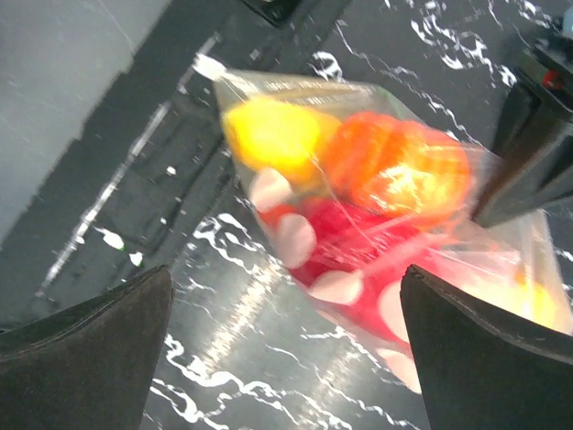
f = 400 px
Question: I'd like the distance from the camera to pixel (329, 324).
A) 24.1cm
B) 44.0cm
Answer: B

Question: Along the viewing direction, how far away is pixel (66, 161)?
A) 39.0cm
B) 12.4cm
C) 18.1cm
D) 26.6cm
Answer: A

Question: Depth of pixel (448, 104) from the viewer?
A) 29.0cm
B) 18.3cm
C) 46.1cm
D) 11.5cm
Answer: C

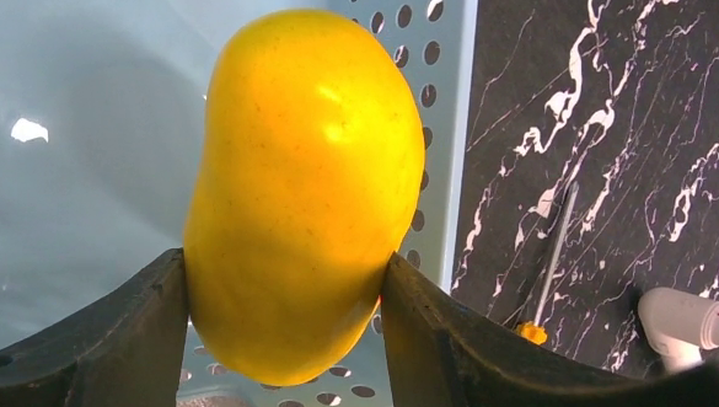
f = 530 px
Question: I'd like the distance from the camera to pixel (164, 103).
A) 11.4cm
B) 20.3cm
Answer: B

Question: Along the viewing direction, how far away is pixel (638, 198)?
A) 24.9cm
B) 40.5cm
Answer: B

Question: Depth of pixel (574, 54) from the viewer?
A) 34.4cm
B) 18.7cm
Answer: A

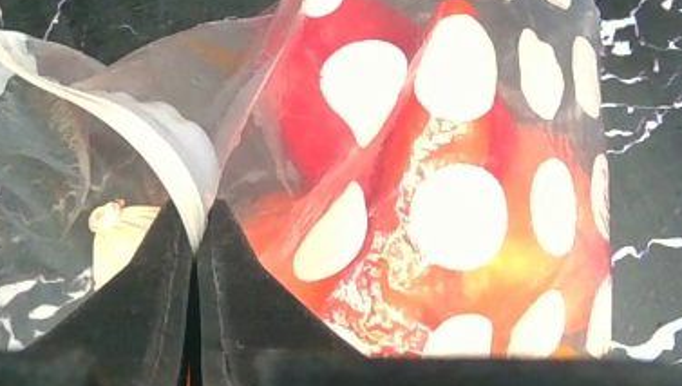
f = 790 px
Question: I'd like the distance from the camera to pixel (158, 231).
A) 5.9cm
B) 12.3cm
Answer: B

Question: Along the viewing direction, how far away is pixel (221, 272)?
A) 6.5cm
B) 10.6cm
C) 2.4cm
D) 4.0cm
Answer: B

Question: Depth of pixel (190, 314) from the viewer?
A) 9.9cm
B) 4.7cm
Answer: A

